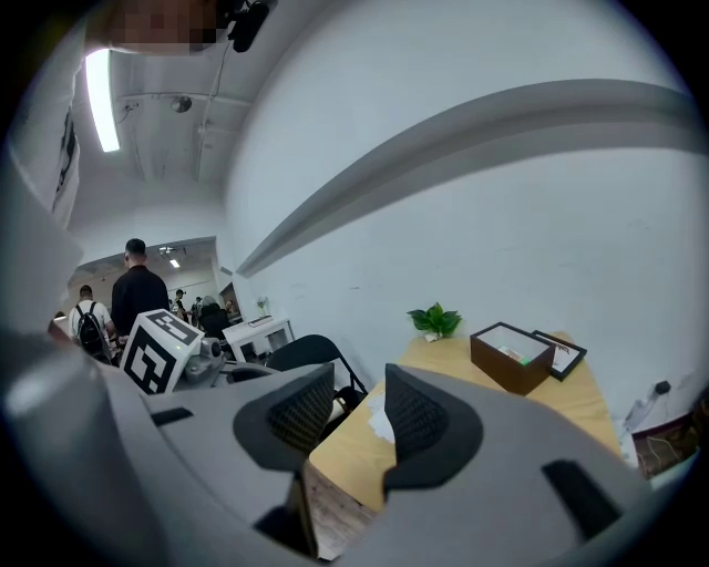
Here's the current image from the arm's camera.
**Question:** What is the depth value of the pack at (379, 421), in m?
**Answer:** 0.312 meters.

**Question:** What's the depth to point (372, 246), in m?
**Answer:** 0.790 meters.

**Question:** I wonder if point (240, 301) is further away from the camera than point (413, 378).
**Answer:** Yes.

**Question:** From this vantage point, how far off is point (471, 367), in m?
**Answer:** 0.421 meters.

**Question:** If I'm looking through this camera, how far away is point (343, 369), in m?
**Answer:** 1.222 meters.

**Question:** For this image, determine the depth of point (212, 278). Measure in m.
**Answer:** 4.576 meters.

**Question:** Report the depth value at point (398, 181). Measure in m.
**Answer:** 0.628 meters.

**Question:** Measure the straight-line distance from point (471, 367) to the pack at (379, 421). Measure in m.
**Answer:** 0.324 meters.

